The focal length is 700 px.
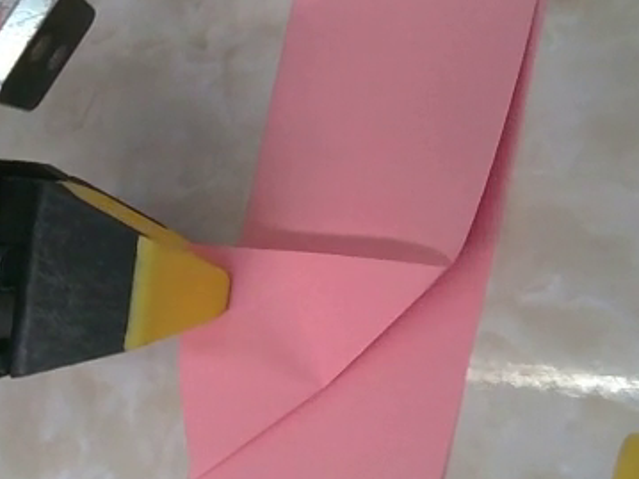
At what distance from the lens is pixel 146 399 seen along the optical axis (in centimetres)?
27.7

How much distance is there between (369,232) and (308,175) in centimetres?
3.3

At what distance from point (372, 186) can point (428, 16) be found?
58 millimetres

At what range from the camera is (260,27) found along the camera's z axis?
0.272 metres

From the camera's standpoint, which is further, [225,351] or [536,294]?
[225,351]

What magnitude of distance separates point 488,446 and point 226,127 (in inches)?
5.96

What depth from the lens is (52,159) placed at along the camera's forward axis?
0.342 metres

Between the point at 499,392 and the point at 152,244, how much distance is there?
105 millimetres

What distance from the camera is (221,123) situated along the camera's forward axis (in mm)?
277

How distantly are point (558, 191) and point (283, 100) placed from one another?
108mm

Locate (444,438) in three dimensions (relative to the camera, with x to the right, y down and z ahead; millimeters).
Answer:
(35, 57, 205)

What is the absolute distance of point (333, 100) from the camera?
24.6 cm

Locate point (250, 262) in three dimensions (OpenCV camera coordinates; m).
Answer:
(-0.025, 0.008, 0.249)

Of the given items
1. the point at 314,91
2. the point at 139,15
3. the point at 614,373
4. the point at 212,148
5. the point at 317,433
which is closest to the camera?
the point at 614,373

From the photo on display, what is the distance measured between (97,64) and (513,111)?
213 millimetres

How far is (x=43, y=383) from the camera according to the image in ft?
1.043

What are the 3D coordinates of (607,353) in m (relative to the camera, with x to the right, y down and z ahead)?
(0.073, 0.029, 0.184)

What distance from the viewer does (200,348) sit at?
0.856ft

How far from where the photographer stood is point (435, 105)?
0.223 metres

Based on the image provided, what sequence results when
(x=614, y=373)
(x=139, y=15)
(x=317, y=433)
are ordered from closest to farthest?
(x=614, y=373) → (x=317, y=433) → (x=139, y=15)

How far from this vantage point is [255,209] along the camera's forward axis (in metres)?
0.259

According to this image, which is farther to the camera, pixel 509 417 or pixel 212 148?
pixel 212 148

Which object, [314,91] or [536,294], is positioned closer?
[536,294]
